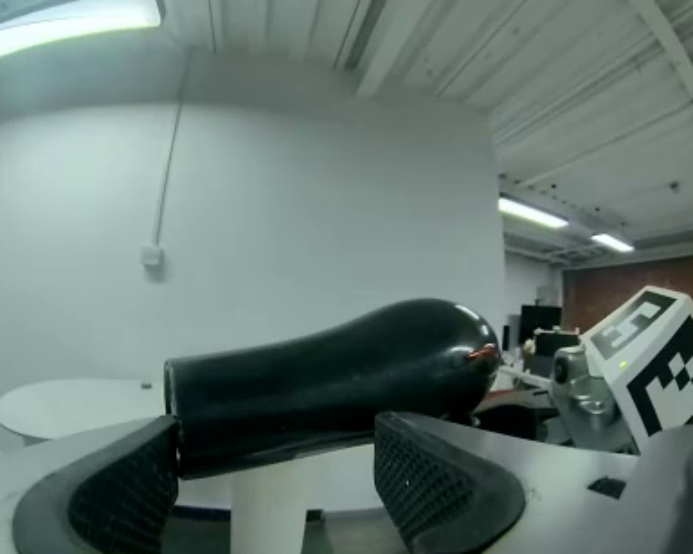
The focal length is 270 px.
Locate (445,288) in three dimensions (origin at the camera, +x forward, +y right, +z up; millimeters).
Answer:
(1538, 550, -63)

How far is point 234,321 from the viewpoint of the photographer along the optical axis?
1143 mm

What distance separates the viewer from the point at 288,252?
1.256 metres

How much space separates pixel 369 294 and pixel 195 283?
841 mm

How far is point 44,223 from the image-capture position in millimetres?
836

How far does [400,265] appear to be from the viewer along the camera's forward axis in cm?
145.0

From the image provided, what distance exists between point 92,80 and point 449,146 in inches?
88.15

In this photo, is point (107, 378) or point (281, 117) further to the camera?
point (281, 117)

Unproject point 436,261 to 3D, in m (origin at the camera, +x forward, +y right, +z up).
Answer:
(1.531, 0.497, 0.084)

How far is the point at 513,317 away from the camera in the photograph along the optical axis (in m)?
3.900

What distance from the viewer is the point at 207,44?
1160 millimetres

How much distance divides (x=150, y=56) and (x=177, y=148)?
74.6 cm

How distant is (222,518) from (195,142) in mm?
1959

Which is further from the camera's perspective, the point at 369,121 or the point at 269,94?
the point at 369,121

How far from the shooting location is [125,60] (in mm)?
1033

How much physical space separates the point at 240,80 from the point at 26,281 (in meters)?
1.618

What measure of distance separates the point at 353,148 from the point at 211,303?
43.05 inches

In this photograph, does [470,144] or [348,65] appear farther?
[470,144]

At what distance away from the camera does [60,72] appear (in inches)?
34.27

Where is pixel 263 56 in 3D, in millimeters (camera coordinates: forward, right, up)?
(1319, -417, 1327)

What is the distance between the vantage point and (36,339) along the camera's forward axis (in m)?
0.778
